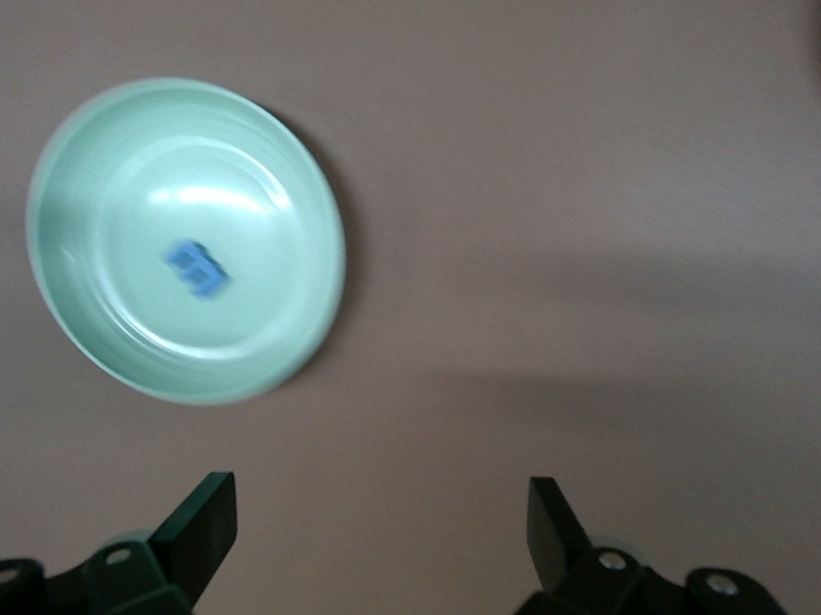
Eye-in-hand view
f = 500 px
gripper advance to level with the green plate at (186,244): 169mm
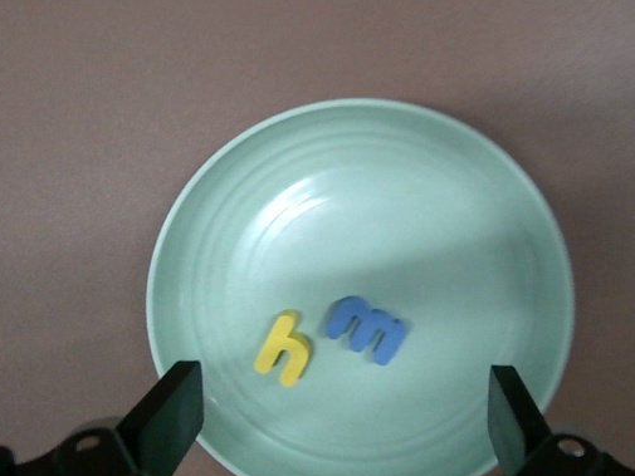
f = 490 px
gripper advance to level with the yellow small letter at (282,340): 79mm
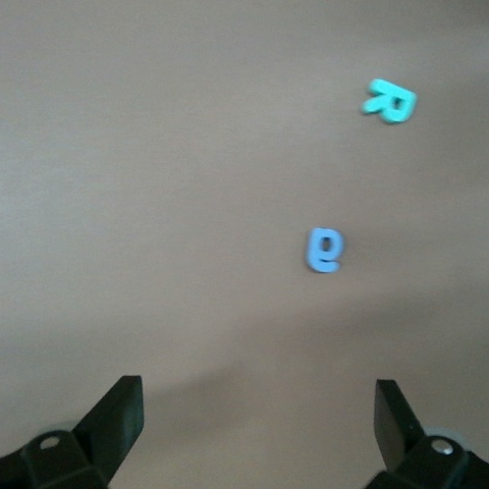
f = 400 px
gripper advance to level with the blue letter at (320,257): 139mm
